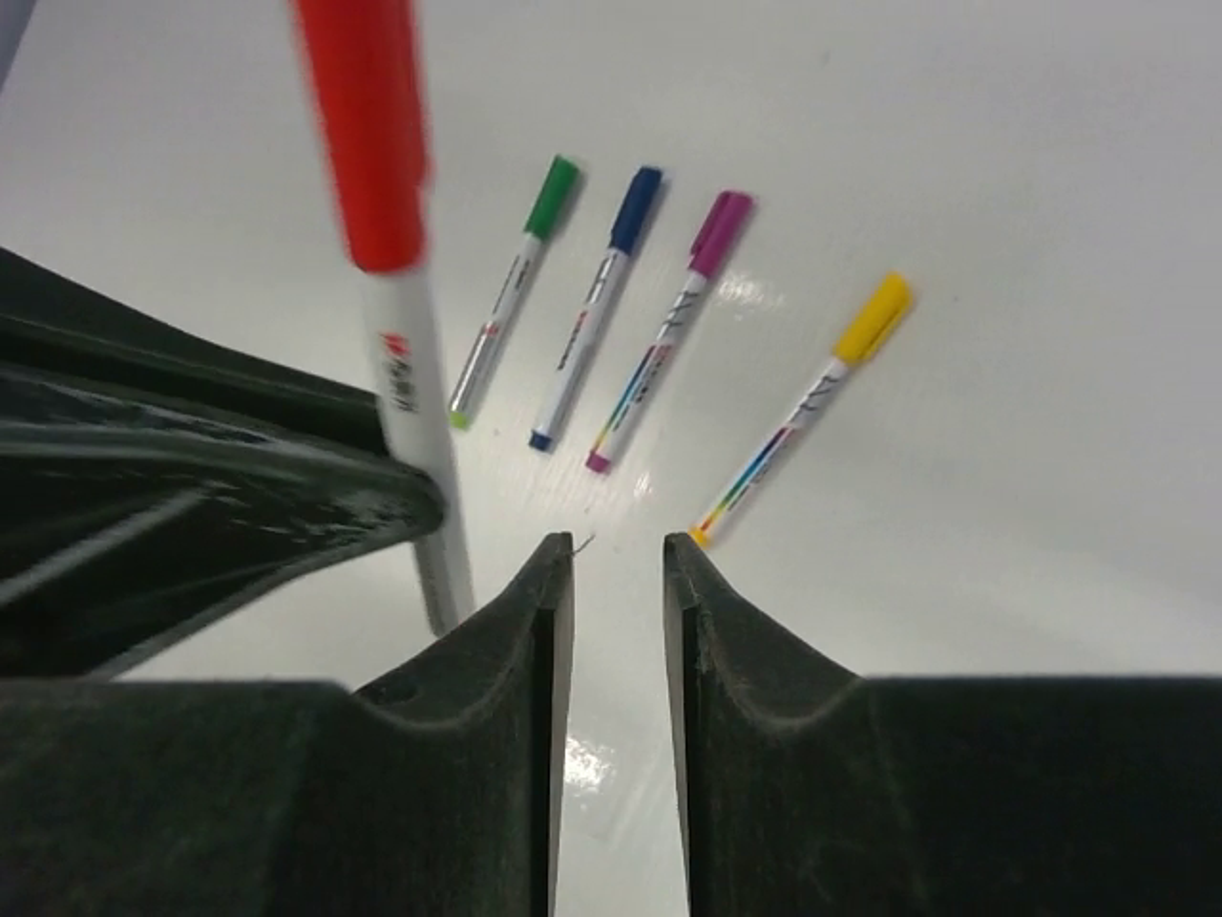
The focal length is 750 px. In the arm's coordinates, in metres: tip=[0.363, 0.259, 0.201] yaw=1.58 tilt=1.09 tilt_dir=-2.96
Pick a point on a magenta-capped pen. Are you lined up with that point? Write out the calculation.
Magenta-capped pen: at (715, 239)
Going straight down, the gripper lands at: (756, 571)
Gap right in the picture: about -0.010 m
Gap up in the picture: about 0.145 m
Picture right, in the arm's axes = (cos(yaw), sin(yaw)) = (cos(1.58), sin(1.58)) = (-0.009, 1.000)
Picture up, in the arm's axes = (-sin(yaw), cos(yaw)) = (-1.000, -0.009)
Move = gap right * picture right + gap up * picture up = -0.010 * (-0.009, 1.000) + 0.145 * (-1.000, -0.009) = (-0.145, -0.011) m
New position = tip + move = (0.363, 0.259) + (-0.145, -0.011) = (0.218, 0.248) m
Distance to move = sqrt((-0.145)^2 + (-0.011)^2) = 0.145 m
Lined up (within 0.02 m)? 0.145 >= 0.02, so no
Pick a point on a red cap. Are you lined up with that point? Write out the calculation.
Red cap: at (358, 39)
Going straight down, the gripper lands at: (756, 571)
Gap right in the picture: about 0.002 m
Gap up in the picture: about 0.046 m
Picture right, in the arm's axes = (cos(yaw), sin(yaw)) = (cos(1.58), sin(1.58)) = (-0.009, 1.000)
Picture up, in the arm's axes = (-sin(yaw), cos(yaw)) = (-1.000, -0.009)
Move = gap right * picture right + gap up * picture up = 0.002 * (-0.009, 1.000) + 0.046 * (-1.000, -0.009) = (-0.046, 0.002) m
New position = tip + move = (0.363, 0.259) + (-0.046, 0.002) = (0.317, 0.261) m
Distance to move = sqrt((-0.046)^2 + 0.002^2) = 0.046 m
Lined up (within 0.02 m)? 0.046 >= 0.02, so no
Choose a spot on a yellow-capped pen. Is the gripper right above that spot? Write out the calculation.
Yellow-capped pen: at (888, 304)
Going straight down, the gripper lands at: (756, 571)
Gap right in the picture: about 0.061 m
Gap up in the picture: about 0.106 m
Picture right, in the arm's axes = (cos(yaw), sin(yaw)) = (cos(1.58), sin(1.58)) = (-0.009, 1.000)
Picture up, in the arm's axes = (-sin(yaw), cos(yaw)) = (-1.000, -0.009)
Move = gap right * picture right + gap up * picture up = 0.061 * (-0.009, 1.000) + 0.106 * (-1.000, -0.009) = (-0.107, 0.060) m
New position = tip + move = (0.363, 0.259) + (-0.107, 0.060) = (0.256, 0.319) m
Distance to move = sqrt((-0.107)^2 + 0.060^2) = 0.123 m
Lined up (within 0.02 m)? 0.123 >= 0.02, so no
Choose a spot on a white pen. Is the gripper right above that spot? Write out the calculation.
White pen: at (638, 201)
Going straight down, the gripper lands at: (756, 571)
Gap right in the picture: about -0.044 m
Gap up in the picture: about 0.169 m
Picture right, in the arm's axes = (cos(yaw), sin(yaw)) = (cos(1.58), sin(1.58)) = (-0.009, 1.000)
Picture up, in the arm's axes = (-sin(yaw), cos(yaw)) = (-1.000, -0.009)
Move = gap right * picture right + gap up * picture up = -0.044 * (-0.009, 1.000) + 0.169 * (-1.000, -0.009) = (-0.169, -0.046) m
New position = tip + move = (0.363, 0.259) + (-0.169, -0.046) = (0.194, 0.213) m
Distance to move = sqrt((-0.169)^2 + (-0.046)^2) = 0.175 m
Lined up (within 0.02 m)? 0.175 >= 0.02, so no
